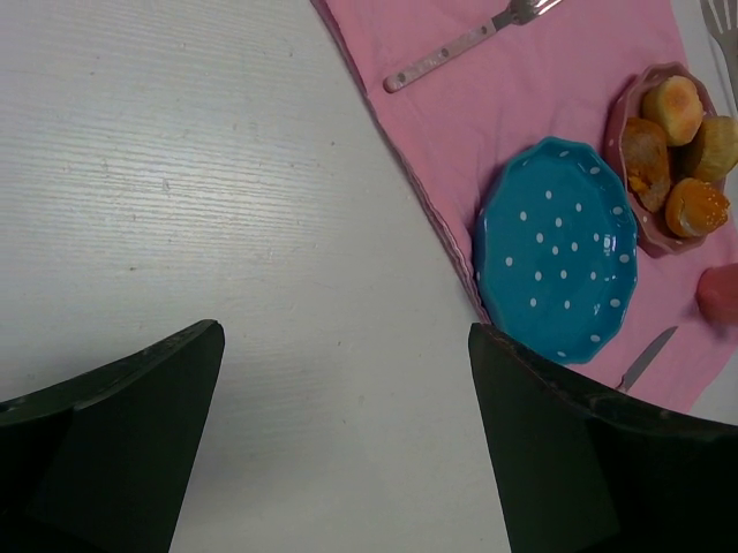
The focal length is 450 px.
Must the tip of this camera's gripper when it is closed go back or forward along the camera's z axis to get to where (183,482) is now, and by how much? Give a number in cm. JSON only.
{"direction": "back", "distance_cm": 2.9}

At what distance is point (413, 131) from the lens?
336 mm

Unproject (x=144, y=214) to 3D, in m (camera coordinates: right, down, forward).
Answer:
(-0.124, -0.038, 0.258)

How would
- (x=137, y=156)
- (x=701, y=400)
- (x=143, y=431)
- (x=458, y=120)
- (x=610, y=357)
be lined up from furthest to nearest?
(x=701, y=400) → (x=610, y=357) → (x=458, y=120) → (x=137, y=156) → (x=143, y=431)

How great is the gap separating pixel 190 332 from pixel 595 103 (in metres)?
0.447

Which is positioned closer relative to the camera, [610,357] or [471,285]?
[471,285]

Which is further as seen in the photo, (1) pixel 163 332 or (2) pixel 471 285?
(2) pixel 471 285

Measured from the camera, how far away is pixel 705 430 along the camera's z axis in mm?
64

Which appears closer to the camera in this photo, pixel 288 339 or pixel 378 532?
pixel 288 339

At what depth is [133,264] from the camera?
0.841 feet

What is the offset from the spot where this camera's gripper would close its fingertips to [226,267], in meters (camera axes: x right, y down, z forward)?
(-0.077, -0.025, 0.131)

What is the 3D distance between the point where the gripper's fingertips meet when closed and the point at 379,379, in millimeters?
192

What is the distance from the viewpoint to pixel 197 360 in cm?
12.8

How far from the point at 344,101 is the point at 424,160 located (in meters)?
0.073

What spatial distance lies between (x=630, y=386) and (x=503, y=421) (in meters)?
0.427

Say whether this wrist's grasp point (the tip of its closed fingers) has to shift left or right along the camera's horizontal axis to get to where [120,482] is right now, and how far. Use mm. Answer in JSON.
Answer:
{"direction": "left", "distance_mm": 42}

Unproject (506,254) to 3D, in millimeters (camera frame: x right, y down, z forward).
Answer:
(121, -22, 372)

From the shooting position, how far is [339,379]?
317 mm

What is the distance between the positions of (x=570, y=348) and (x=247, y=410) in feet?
0.934

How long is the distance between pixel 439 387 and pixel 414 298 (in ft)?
0.245

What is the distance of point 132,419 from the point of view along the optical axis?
0.303 feet

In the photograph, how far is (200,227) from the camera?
0.273 m

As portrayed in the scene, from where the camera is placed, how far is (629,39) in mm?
451

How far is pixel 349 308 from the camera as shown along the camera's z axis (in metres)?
0.320

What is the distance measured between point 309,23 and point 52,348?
255mm

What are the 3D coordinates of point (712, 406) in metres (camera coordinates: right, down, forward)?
(0.427, 0.152, 0.544)

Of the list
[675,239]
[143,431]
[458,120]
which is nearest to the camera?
[143,431]
